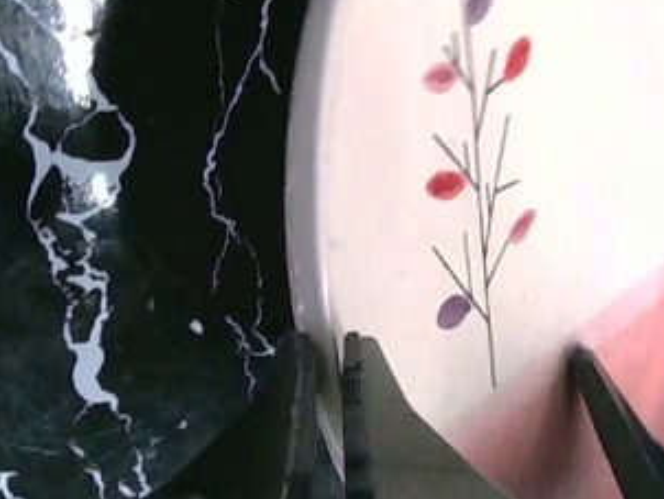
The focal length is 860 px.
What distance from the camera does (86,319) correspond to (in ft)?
0.742

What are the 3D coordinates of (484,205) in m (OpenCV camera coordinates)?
(0.037, -0.011, 0.206)

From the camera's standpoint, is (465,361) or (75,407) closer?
(465,361)

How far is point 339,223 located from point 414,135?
31mm

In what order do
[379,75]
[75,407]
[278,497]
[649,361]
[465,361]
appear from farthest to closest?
[649,361] → [75,407] → [465,361] → [379,75] → [278,497]

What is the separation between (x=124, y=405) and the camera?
23.9 cm

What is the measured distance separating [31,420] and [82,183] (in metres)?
0.066

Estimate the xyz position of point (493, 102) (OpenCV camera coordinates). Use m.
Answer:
(0.038, -0.035, 0.203)

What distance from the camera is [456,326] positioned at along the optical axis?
202 mm

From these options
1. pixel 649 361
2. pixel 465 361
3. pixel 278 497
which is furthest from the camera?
pixel 649 361

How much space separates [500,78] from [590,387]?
0.272 ft

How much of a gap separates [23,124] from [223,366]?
88 millimetres

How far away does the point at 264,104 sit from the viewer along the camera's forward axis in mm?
229

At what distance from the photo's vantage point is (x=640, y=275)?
0.812 ft

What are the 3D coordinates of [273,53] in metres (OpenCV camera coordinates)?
(-0.015, -0.051, 0.226)

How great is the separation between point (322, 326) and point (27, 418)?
11.4cm

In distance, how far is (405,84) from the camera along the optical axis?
18.4 cm

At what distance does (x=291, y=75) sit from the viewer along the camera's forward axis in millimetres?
230

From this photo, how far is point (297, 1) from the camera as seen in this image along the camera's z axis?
0.224 m

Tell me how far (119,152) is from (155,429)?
0.081m

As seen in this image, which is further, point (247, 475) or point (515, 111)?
point (515, 111)

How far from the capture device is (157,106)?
217mm

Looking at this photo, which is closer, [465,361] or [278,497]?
[278,497]
